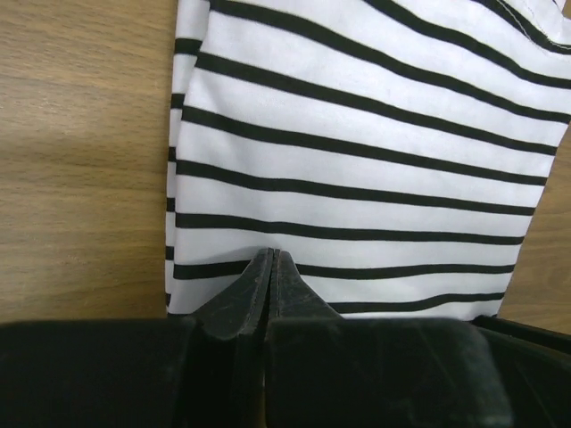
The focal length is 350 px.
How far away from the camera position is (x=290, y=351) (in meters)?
0.033

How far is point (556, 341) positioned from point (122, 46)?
23.8cm

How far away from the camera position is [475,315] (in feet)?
0.707

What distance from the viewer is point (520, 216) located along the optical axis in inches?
8.41

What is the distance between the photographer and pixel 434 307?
197 mm

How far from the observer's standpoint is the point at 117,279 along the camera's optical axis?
0.130m

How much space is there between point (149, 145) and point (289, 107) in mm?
54

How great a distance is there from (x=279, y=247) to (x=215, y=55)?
0.078 metres

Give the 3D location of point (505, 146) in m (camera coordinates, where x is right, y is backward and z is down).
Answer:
(0.123, -0.196, -0.041)

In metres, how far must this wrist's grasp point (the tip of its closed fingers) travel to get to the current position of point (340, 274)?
0.036

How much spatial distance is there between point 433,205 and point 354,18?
3.83 inches

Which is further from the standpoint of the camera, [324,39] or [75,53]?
[324,39]

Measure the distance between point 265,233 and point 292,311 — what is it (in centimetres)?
6.5

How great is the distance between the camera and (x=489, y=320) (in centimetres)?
20.9

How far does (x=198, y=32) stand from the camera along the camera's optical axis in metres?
0.120

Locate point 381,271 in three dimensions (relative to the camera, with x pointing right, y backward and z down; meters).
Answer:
(0.047, -0.175, 0.026)

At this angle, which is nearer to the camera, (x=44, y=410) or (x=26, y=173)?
(x=44, y=410)

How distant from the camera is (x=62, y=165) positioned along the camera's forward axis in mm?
116

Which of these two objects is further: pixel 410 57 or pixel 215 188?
pixel 410 57

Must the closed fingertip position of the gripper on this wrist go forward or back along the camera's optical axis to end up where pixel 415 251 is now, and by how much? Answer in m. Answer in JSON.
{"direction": "forward", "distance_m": 0.032}

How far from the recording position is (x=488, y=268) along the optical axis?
21.1 cm

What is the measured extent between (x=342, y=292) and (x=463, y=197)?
0.086 meters

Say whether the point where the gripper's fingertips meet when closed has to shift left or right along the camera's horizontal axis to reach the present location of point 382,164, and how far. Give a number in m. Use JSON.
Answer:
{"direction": "right", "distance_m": 0.049}

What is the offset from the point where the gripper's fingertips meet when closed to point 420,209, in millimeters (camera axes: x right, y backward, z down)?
(73, -27, -21)

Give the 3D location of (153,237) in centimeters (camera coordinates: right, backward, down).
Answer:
(-5.2, -13.3, 0.7)

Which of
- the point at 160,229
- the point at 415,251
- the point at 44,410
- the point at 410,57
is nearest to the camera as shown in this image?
the point at 44,410

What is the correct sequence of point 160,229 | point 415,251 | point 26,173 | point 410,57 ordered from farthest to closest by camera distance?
1. point 415,251
2. point 410,57
3. point 160,229
4. point 26,173
